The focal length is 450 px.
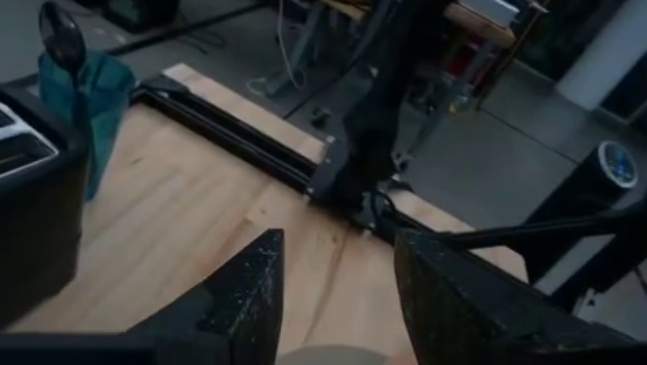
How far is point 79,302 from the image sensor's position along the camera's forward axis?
41.4 centimetres

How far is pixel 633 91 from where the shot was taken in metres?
5.43

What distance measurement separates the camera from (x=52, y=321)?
390 mm

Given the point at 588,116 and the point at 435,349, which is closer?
the point at 435,349

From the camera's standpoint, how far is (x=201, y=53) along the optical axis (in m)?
2.96

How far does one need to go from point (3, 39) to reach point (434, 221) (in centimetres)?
239.2

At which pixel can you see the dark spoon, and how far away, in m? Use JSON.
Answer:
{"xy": [62, 36], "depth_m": 0.425}

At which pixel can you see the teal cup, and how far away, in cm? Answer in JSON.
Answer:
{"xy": [91, 103], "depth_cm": 46.2}

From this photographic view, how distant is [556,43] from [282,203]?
5803mm

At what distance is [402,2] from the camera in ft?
1.85

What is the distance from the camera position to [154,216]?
53.9cm

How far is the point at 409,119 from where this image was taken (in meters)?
3.55

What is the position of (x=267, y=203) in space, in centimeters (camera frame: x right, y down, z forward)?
(-8.3, 3.0, 65.6)

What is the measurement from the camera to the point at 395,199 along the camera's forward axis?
0.81 metres

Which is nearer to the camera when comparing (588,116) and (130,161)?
(130,161)

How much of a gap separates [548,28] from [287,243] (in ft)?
19.06

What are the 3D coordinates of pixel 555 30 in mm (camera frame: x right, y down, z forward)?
(2760, -1807, 5361)

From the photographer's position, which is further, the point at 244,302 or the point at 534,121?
the point at 534,121

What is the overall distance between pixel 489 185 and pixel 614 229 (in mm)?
2873
